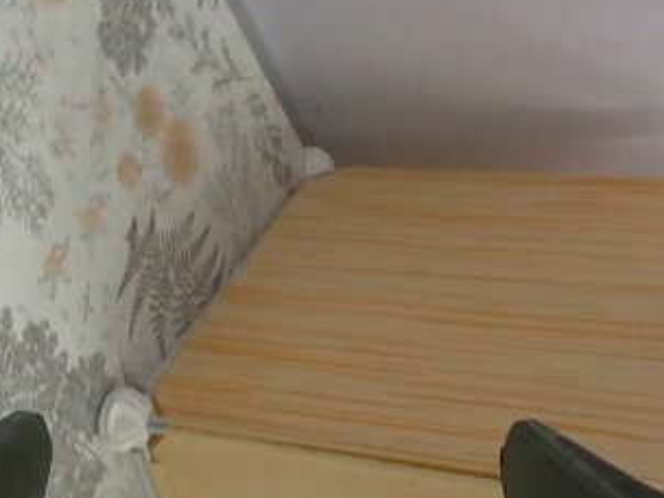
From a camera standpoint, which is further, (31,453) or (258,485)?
(258,485)

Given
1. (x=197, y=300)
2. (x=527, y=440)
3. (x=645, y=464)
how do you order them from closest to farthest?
1. (x=527, y=440)
2. (x=645, y=464)
3. (x=197, y=300)

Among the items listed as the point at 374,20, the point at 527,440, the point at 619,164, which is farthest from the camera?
the point at 619,164

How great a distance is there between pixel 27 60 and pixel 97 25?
59mm

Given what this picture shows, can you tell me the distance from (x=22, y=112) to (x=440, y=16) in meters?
0.300

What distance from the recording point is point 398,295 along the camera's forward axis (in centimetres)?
52.7

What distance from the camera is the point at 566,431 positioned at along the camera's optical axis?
409 mm

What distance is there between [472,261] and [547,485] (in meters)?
0.425

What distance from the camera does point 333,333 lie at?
1.653 ft

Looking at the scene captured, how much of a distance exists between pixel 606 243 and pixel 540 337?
102 mm

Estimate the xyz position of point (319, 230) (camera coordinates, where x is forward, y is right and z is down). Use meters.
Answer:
(0.609, -0.009, -0.012)

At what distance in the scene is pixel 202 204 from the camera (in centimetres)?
54.6

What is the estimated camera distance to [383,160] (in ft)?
2.358

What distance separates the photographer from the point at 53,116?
1.354 feet

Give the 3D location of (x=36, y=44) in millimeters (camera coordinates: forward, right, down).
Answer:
(400, -139, -95)

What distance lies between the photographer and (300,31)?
2.035 ft

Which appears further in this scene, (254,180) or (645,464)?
(254,180)

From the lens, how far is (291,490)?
0.442 m

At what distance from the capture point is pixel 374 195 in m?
0.641

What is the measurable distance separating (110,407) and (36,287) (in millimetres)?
85

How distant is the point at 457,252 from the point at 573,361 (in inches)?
5.14

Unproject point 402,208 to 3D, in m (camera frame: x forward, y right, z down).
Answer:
(0.618, 0.050, -0.028)

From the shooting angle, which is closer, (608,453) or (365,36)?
(608,453)
